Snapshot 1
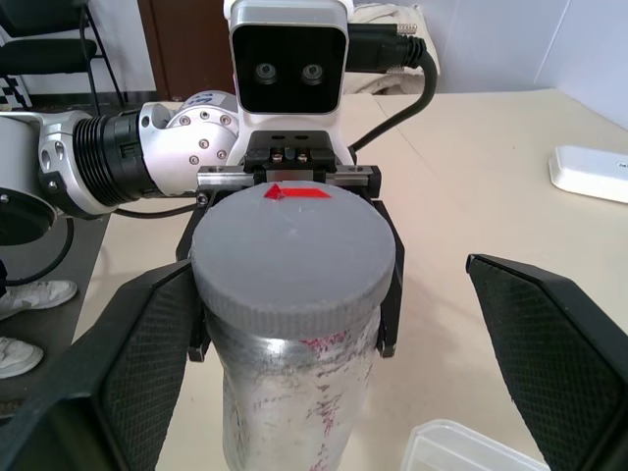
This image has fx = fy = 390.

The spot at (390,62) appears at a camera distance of 162mm.
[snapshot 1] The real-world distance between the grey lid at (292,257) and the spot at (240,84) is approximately 91mm.
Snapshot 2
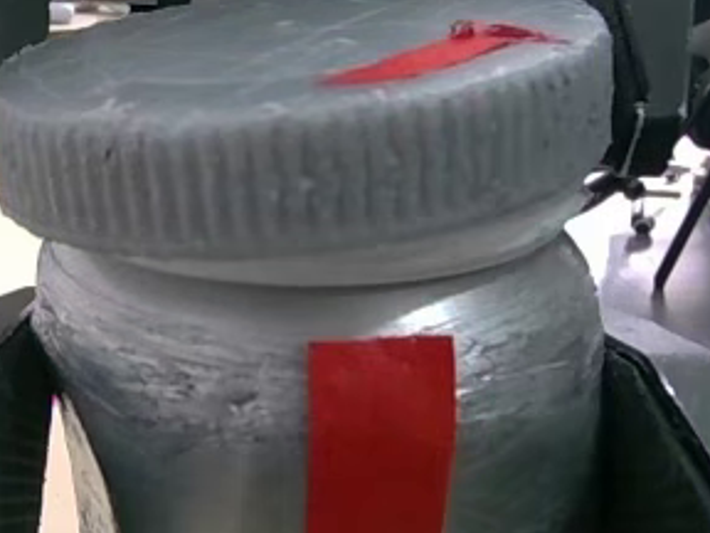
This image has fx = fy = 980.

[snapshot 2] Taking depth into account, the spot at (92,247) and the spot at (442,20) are 34mm apart.
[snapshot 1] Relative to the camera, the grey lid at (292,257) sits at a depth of 85mm.
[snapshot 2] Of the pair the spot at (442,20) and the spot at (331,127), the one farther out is the spot at (442,20).
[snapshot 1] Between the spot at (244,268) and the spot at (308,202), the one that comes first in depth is the spot at (244,268).
